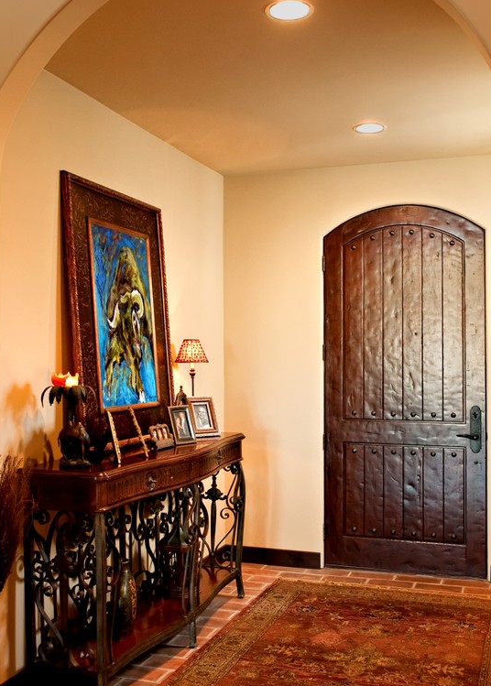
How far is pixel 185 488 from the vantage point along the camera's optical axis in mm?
4069

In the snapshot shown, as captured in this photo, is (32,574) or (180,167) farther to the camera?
(180,167)

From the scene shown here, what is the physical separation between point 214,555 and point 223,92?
2694 mm

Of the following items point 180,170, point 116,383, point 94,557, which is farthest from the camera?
point 180,170

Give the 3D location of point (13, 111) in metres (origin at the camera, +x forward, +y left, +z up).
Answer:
(2.53, 0.76, 0.75)

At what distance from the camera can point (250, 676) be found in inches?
135

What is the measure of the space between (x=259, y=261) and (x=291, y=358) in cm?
75

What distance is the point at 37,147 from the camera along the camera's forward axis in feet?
11.7

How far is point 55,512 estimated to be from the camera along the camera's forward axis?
11.9 ft

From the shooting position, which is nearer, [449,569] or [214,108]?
[214,108]

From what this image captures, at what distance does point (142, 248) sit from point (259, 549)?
2.40 meters

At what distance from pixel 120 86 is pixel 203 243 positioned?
1673mm

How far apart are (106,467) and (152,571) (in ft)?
4.31

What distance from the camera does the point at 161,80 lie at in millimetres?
3766

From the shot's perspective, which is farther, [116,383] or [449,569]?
[449,569]

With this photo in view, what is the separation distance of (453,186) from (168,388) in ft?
7.72

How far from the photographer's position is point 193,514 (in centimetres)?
390

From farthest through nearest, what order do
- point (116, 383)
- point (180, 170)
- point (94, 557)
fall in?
point (180, 170) → point (116, 383) → point (94, 557)

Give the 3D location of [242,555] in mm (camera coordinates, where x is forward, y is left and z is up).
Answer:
(5184, 22, -1460)

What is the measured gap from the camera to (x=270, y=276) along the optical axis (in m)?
5.55

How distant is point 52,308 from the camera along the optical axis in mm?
3646

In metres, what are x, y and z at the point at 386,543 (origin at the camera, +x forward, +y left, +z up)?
(5.19, -0.97, -1.39)

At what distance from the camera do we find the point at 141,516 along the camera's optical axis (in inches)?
160
